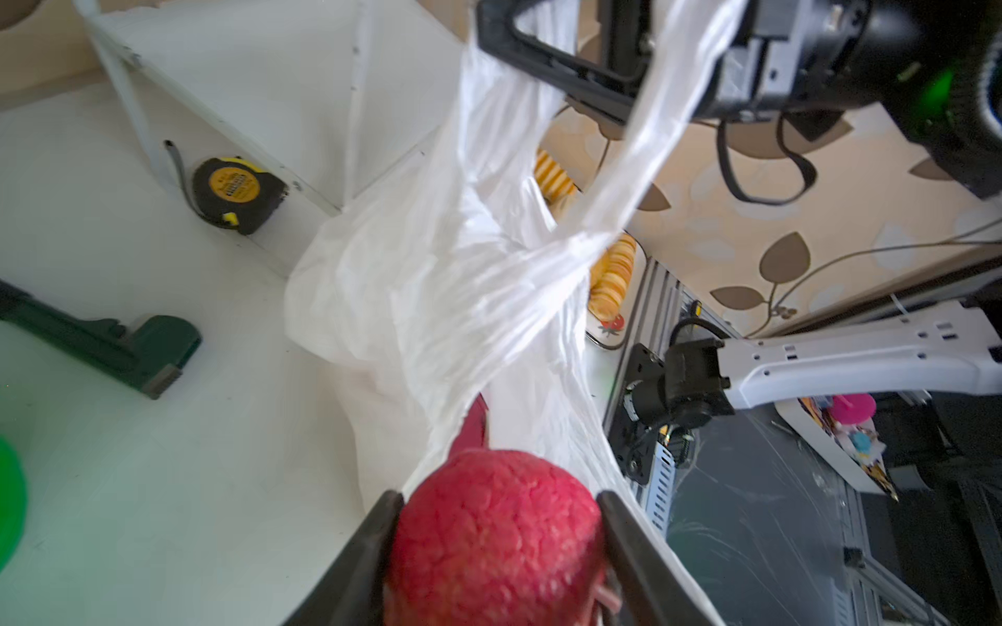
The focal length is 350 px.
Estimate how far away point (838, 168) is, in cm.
49.6
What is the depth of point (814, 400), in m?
0.714
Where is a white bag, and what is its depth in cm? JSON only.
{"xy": [433, 282], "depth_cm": 13.3}
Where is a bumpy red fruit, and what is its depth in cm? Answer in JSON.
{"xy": [488, 546], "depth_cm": 6.7}
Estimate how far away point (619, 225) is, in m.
0.100
